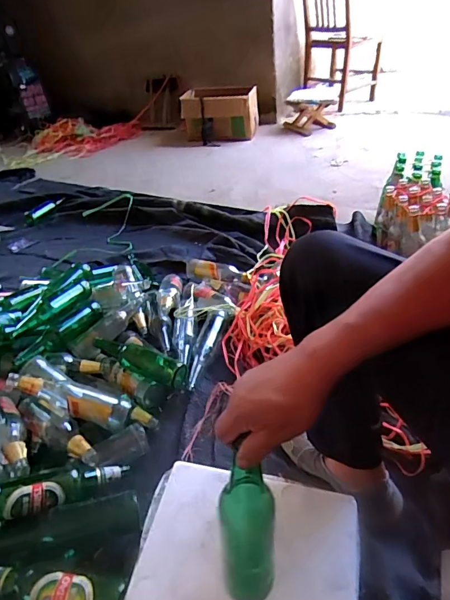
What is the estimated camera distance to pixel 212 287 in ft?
3.992

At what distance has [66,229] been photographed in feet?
5.539

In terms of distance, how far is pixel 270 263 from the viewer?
3.992ft

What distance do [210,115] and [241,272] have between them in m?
1.425

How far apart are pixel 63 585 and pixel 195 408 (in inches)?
16.57

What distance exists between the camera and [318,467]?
780mm

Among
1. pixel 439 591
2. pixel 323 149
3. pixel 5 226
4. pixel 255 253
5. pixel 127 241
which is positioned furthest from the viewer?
pixel 323 149

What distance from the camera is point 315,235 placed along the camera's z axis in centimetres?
54.2

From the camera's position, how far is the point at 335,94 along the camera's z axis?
2433mm

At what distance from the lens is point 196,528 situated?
0.639m

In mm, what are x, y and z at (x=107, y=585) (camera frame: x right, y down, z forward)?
(-181, 435, 625)

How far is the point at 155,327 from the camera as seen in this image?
44.05 inches

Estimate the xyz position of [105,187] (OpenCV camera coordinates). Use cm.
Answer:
(-60.9, -57.6, 201.1)

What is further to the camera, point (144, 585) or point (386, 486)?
point (386, 486)

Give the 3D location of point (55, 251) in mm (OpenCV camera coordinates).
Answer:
(-683, -196, 1593)

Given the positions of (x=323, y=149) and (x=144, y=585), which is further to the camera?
(x=323, y=149)

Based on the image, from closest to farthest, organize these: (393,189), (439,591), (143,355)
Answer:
1. (439,591)
2. (143,355)
3. (393,189)

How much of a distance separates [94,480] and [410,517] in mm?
569

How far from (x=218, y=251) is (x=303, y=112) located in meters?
1.433

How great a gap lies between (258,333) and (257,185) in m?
1.105

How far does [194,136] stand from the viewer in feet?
8.380

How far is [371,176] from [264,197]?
51.0cm
